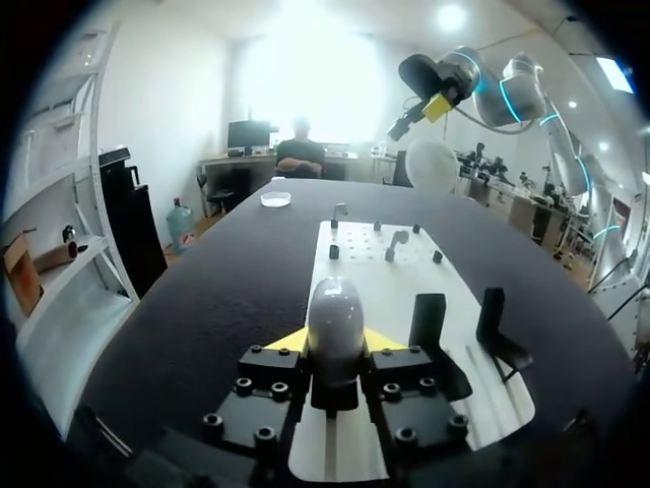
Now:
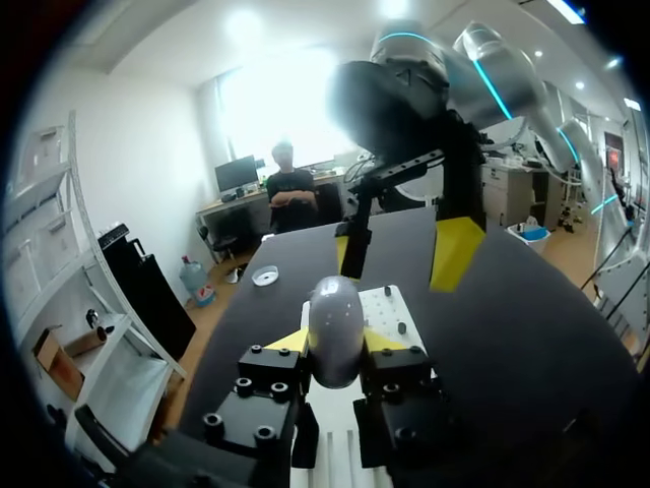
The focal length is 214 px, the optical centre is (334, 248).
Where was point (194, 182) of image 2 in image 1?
[205, 131]
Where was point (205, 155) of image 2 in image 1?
[223, 108]
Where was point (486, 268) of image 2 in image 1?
[504, 243]
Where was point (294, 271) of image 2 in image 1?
[307, 202]
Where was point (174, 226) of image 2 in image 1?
[174, 167]
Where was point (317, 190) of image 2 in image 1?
[325, 167]
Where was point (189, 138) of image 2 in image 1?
[213, 88]
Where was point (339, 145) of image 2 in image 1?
[357, 133]
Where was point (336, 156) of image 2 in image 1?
[351, 142]
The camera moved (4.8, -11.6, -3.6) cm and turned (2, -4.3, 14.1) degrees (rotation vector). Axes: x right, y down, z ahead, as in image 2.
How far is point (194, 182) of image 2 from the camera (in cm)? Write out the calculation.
In image 1: (205, 131)
Lens distortion: too large to triangulate
Depth by eye ≈ 209.5 cm
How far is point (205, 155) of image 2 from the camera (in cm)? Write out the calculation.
In image 1: (223, 108)
Lens distortion: too large to triangulate
Depth by eye ≈ 232.0 cm
